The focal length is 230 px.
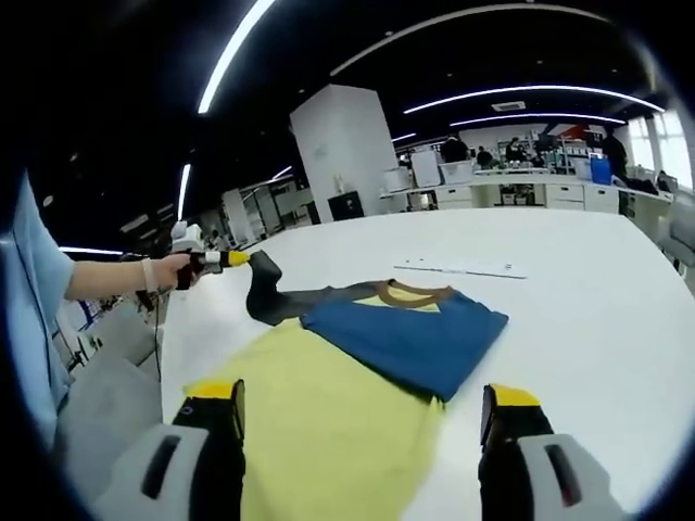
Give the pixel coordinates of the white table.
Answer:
[586,293]

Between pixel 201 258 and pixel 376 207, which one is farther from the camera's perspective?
pixel 376 207

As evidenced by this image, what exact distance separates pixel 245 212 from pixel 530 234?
19.504 feet

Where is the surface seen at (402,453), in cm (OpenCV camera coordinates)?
(3.4, 14.2, 14.2)

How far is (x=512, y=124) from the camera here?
3.85 metres

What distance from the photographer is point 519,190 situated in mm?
3442

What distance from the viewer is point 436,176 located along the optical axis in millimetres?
2148

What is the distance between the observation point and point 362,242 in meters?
0.78

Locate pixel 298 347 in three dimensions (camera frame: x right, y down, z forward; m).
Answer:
(-0.090, 0.105, 0.317)

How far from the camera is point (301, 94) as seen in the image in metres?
2.56

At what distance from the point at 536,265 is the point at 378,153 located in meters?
3.11

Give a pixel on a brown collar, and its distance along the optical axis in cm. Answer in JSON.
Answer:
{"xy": [411, 291], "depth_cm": 39.2}

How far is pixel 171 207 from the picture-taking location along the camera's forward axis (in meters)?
4.04

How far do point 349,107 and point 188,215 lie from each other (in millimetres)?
4602

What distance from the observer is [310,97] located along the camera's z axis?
8.346 feet

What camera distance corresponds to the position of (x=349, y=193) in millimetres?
2652

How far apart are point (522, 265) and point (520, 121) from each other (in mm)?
6277

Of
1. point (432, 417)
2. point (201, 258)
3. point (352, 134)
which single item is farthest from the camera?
point (352, 134)

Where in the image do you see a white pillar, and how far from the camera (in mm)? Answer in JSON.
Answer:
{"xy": [342, 147], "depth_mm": 2597}

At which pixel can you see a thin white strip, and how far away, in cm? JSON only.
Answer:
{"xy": [462, 268], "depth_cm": 41.8}

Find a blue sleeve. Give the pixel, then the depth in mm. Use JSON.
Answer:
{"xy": [407, 339], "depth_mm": 273}
